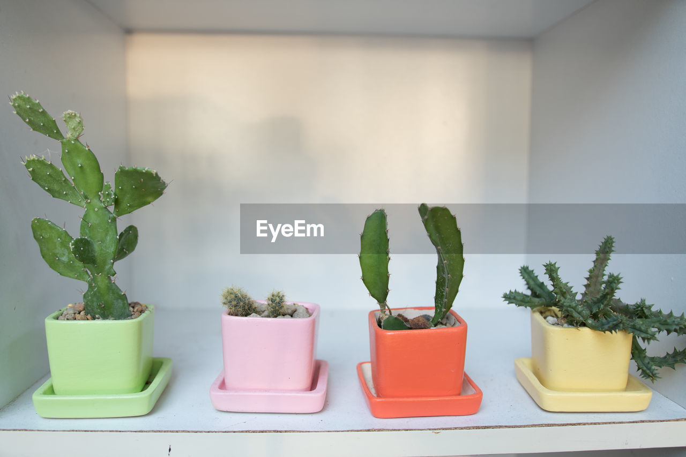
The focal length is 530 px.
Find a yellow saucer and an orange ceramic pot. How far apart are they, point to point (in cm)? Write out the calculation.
Yellow saucer: pixel (582, 399), depth ≈ 35.5 cm
Orange ceramic pot: pixel (418, 359), depth ≈ 34.6 cm
Offset in the image plane ≈ 11.5 cm
Depth offset = 35.5 - 34.6 = 0.9 cm
Total distance = √(offset in the image plane² + depth offset²) = √(11.5² + 0.9²) = 11.5 cm
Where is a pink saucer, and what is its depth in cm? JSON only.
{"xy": [273, 396], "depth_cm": 35.1}
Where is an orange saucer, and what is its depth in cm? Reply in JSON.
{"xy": [419, 403], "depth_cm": 34.7}
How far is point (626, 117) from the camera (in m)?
0.432
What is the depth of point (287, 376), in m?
0.356
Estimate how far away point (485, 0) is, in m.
0.465
